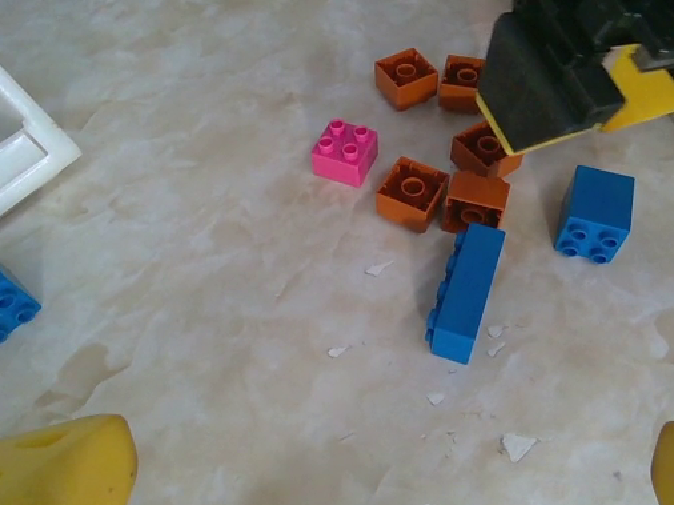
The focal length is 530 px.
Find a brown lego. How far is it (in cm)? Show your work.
Location: (410, 193)
Opposite edges: (396, 221), (424, 165)
Span in pixels = sqrt((424 - 396)^2 + (221 - 165)^2) = 63 px
Real span: about 3.7 cm
Depth = focal length * real span / span in pixels = 530 * 3.7 / 63 = 31.1 cm
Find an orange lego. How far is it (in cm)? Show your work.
Location: (474, 197)
Opposite edges: (447, 198), (504, 211)
Span in pixels = sqrt((504 - 447)^2 + (211 - 198)^2) = 58 px
Real span: about 3.1 cm
Depth = focal length * real span / span in pixels = 530 * 3.1 / 58 = 28.3 cm
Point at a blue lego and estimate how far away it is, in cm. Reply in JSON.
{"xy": [454, 320], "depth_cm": 24.0}
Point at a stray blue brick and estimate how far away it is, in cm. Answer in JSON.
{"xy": [1, 307], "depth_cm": 25.8}
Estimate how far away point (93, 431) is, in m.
0.083
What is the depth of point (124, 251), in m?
0.300
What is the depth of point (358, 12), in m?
0.422
